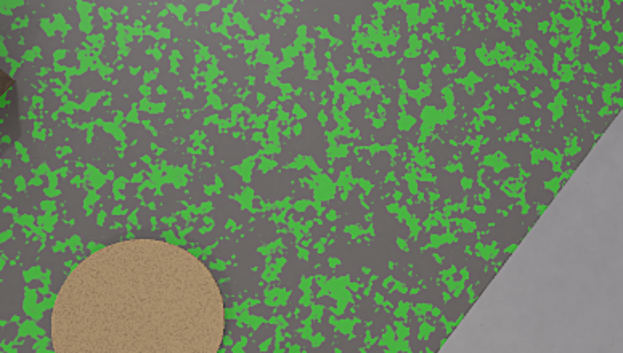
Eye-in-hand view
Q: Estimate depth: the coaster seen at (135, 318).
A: It's roughly 16.2 in from the lens.
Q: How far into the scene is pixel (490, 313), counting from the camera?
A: About 49.1 in from the camera.
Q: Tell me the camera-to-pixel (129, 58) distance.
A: Roughly 16.9 in.
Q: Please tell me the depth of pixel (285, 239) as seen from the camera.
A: Somewhere near 16.7 in.
